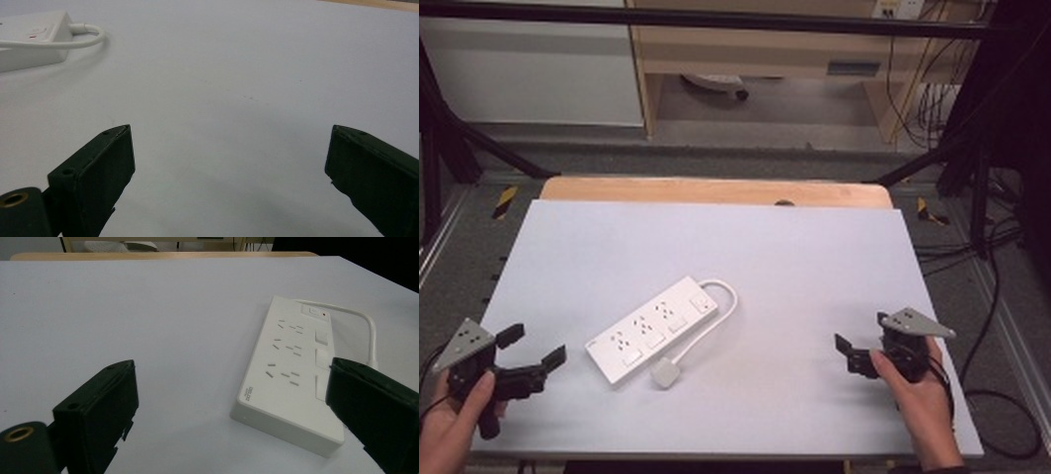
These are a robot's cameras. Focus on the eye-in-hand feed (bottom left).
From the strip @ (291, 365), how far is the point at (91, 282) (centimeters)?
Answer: roughly 28.9cm
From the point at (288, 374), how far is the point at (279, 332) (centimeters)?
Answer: roughly 6.7cm
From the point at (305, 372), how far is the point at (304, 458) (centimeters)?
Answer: roughly 7.6cm
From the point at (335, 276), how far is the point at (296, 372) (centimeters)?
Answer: roughly 41.4cm
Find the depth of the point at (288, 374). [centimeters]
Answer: roughly 19.7cm
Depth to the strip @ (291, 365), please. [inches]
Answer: roughly 8.1in
